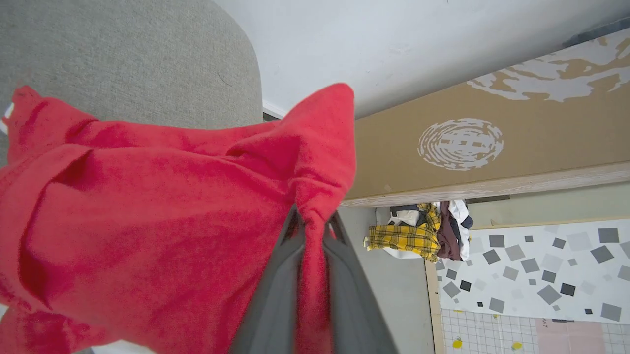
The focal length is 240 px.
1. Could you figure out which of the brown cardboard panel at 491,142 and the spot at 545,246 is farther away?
spot at 545,246
